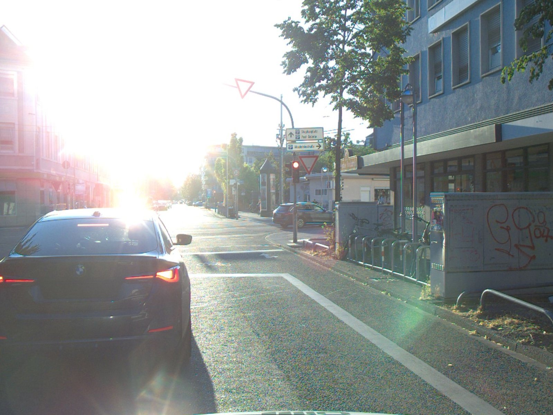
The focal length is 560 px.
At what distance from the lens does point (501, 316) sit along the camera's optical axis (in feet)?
24.6

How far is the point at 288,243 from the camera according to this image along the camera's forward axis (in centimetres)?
2094

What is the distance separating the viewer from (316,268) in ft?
45.0

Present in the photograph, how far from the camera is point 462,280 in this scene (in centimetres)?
887

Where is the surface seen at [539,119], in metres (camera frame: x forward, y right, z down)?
(11.84, 5.57, -1.77)

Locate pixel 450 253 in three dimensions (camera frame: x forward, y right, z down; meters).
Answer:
(8.83, 2.76, 0.70)

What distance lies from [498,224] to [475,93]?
9.36m

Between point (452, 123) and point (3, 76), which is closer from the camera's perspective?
point (452, 123)

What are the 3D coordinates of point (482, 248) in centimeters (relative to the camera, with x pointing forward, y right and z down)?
(893, 330, 62)

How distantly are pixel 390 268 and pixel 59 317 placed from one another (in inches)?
343

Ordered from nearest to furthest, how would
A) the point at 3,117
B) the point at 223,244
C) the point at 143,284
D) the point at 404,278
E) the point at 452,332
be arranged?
the point at 143,284
the point at 452,332
the point at 404,278
the point at 223,244
the point at 3,117

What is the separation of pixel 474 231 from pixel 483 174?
8764 mm

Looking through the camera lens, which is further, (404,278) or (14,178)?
(14,178)

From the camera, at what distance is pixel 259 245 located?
21.0 m

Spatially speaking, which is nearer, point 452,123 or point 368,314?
point 368,314

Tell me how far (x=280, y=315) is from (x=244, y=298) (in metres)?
1.41

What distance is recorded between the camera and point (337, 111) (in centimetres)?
1591

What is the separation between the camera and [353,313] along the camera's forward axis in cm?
802

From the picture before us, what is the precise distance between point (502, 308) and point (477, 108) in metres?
10.7

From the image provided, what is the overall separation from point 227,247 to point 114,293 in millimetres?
15337

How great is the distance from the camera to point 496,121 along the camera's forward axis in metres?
16.1

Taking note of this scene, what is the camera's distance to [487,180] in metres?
16.9

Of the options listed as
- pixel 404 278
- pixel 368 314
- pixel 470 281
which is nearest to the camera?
pixel 368 314
